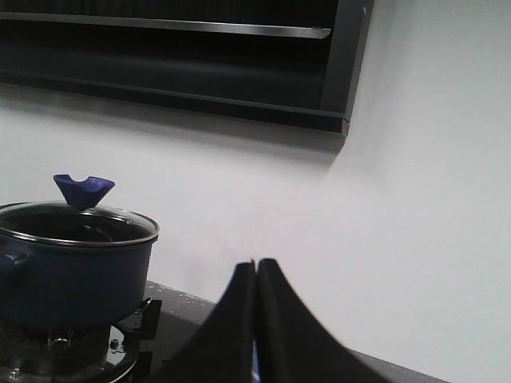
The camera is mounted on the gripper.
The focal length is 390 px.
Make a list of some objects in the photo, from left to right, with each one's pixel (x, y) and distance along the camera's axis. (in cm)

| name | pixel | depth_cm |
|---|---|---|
| dark blue cooking pot | [76, 264] | 34.6 |
| black wall shelf | [299, 69] | 57.4 |

